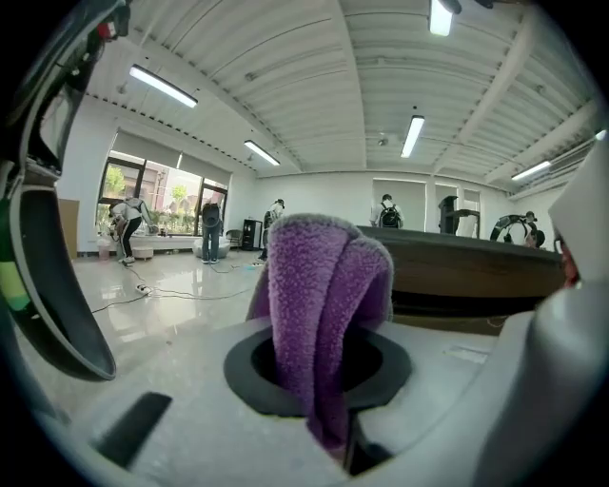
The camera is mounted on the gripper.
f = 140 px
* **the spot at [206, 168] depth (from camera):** 336.3 centimeters.
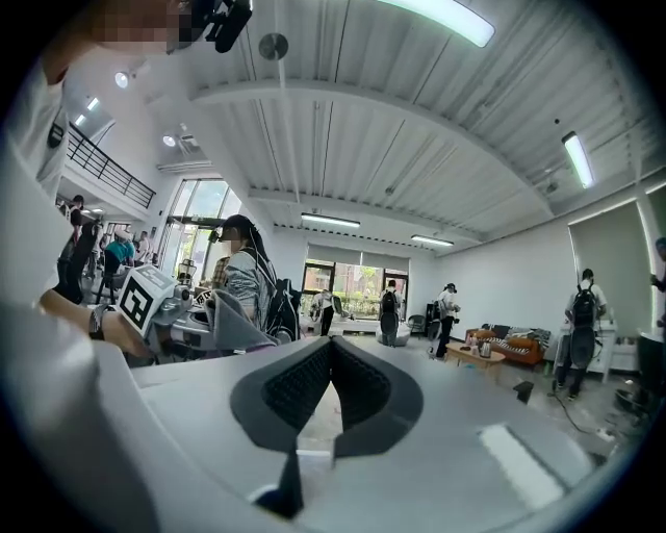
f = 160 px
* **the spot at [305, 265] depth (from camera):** 480.8 centimeters.
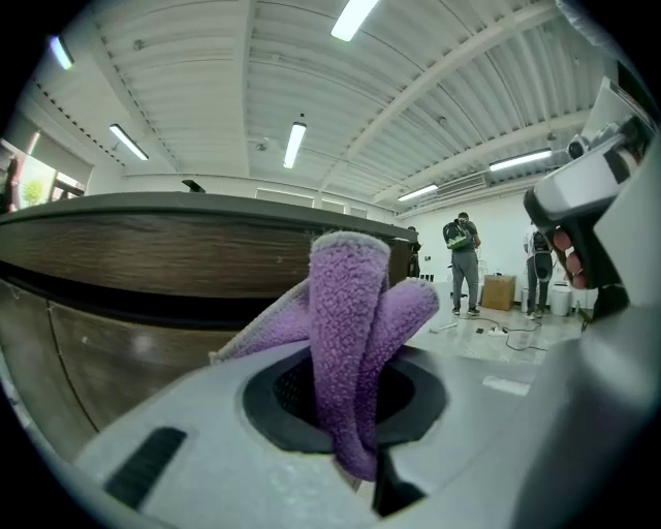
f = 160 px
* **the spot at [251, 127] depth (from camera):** 195.6 centimeters.
